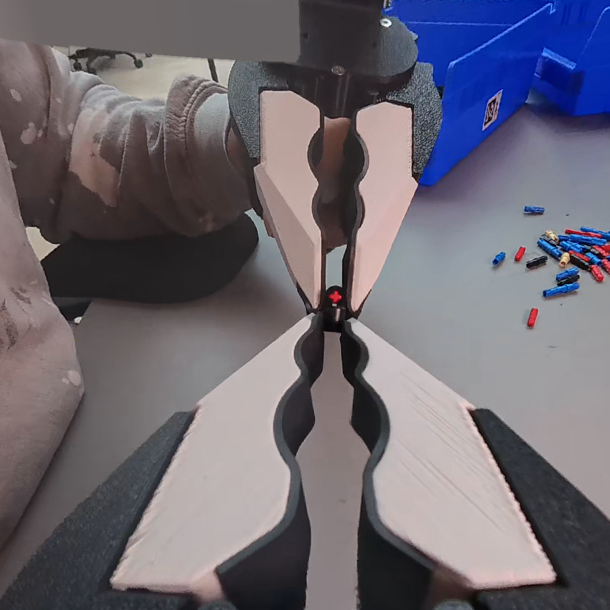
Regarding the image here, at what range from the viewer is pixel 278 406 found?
0.311ft

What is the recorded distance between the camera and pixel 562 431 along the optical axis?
0.712 feet

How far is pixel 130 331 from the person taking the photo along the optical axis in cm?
33.1

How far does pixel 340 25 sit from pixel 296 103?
0.173ft

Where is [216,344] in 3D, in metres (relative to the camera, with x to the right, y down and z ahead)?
(-0.058, 0.029, 0.309)

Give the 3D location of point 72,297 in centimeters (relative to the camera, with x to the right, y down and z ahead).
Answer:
(-17.7, -0.1, 37.0)

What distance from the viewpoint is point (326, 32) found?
222 millimetres

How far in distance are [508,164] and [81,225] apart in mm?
397

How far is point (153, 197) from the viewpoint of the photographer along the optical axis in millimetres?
345

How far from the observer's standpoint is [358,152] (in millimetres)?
199

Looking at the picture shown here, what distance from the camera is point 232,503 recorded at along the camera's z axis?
72 millimetres

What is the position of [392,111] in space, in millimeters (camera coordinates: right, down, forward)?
(39, -80, 206)

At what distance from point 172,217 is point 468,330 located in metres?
0.227

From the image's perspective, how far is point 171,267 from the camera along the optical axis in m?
0.369

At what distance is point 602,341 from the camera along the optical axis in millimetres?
262
